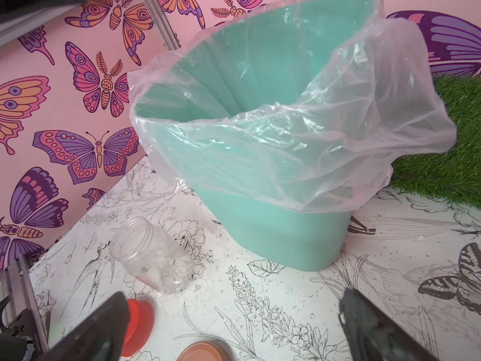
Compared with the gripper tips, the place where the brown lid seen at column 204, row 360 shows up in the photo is lower.
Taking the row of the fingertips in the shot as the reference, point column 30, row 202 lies above it.
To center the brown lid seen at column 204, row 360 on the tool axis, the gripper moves 39 millimetres left and 227 millimetres down.
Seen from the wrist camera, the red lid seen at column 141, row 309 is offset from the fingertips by 149 millimetres left.
